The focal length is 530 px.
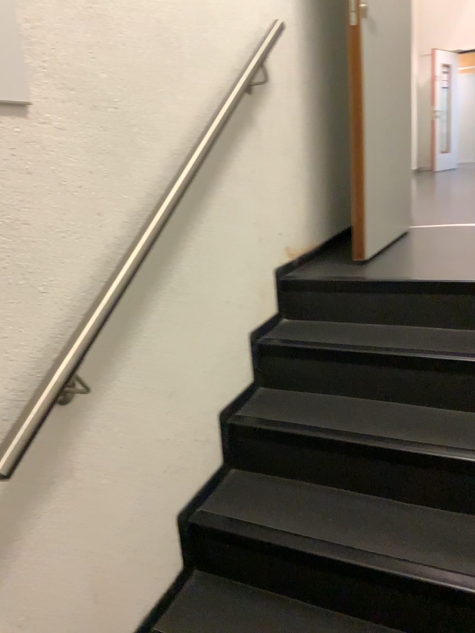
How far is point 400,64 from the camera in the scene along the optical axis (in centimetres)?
238

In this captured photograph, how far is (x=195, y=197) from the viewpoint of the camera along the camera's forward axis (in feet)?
5.05

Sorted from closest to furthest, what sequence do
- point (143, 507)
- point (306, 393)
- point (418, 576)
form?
point (418, 576)
point (143, 507)
point (306, 393)

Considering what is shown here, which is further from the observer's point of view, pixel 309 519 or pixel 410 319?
pixel 410 319

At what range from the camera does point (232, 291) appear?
1.73m

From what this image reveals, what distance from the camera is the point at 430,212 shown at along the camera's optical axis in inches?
145

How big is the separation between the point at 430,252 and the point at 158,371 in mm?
1510

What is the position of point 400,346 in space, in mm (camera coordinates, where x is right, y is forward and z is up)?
(532, 1712, -119)

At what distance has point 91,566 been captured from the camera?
3.74ft

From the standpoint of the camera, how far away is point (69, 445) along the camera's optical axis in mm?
1062

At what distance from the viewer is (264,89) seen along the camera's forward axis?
72.9 inches

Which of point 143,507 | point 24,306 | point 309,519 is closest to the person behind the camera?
point 24,306

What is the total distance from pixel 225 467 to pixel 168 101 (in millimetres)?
1089

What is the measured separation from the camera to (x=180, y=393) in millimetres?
1452

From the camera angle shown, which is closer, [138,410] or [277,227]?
[138,410]

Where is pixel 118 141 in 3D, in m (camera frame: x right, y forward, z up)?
(-0.26, 1.16, 0.37)

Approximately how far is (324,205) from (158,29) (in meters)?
1.26

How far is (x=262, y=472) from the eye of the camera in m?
1.64

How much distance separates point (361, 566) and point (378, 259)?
4.22 feet

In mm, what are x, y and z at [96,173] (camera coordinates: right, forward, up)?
(-285, 1078, 278)

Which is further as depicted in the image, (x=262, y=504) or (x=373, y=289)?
(x=373, y=289)

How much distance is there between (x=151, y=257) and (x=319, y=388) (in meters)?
0.77

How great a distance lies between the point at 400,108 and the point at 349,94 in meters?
0.46
